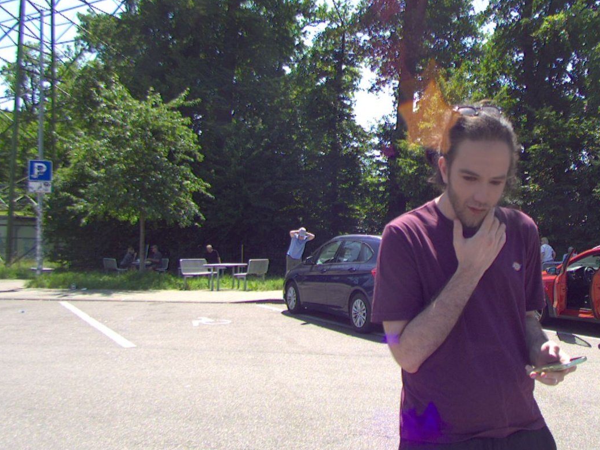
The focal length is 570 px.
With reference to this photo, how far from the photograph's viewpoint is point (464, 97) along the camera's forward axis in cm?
149

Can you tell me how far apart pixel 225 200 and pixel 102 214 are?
7.66m

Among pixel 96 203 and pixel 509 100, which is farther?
pixel 96 203

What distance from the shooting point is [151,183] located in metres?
18.5

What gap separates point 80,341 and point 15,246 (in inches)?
1388

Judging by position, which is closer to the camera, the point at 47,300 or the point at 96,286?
the point at 47,300

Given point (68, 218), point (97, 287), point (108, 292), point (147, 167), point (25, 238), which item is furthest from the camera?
point (25, 238)

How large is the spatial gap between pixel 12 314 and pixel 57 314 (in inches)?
31.5

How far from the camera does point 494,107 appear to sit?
135cm

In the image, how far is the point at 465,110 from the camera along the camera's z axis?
4.64 ft

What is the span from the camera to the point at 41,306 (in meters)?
13.4

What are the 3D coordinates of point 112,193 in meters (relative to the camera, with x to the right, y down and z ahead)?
(-5.88, -0.94, 19.47)

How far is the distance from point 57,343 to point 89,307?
4.67 m

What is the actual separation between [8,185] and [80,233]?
5.99 m

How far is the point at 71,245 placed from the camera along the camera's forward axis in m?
33.3

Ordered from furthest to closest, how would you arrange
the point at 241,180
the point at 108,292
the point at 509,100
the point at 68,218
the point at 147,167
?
the point at 68,218
the point at 241,180
the point at 147,167
the point at 108,292
the point at 509,100

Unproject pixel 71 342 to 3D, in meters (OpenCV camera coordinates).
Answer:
(-3.14, 1.60, 8.58)

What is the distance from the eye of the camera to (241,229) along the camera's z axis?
31.3 m

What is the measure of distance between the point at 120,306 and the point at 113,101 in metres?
8.00

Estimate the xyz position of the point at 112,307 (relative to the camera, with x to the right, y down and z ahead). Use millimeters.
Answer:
(-3903, 1713, 12916)

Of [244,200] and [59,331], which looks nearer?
[59,331]

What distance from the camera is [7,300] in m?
14.8

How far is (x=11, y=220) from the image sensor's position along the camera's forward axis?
40.4 m
